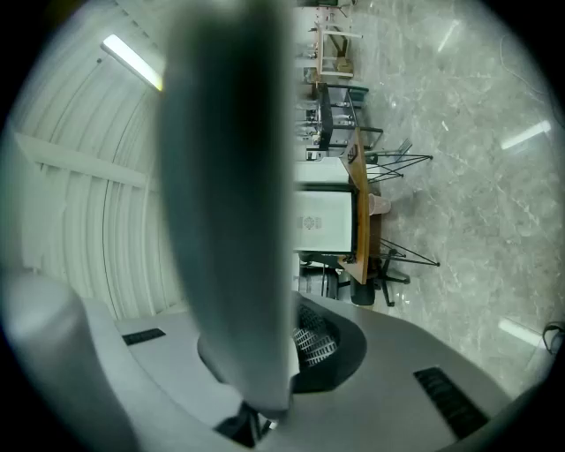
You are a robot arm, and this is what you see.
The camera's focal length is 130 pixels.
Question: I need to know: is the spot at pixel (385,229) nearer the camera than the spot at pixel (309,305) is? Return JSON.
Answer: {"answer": false}

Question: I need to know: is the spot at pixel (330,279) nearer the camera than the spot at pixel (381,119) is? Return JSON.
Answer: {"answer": false}

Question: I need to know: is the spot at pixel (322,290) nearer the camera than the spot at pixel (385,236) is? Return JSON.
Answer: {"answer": false}

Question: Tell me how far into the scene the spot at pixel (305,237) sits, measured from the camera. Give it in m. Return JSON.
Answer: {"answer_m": 1.00}

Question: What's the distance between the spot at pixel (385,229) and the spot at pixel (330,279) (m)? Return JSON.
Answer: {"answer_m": 1.65}

